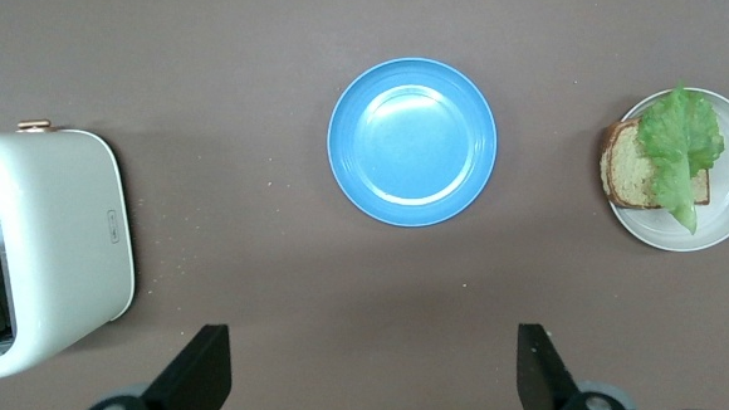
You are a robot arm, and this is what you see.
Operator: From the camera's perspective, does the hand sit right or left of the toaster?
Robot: Right.
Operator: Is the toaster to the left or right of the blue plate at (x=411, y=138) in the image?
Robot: Left.
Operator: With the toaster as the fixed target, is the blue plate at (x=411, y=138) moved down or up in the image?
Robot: Down.
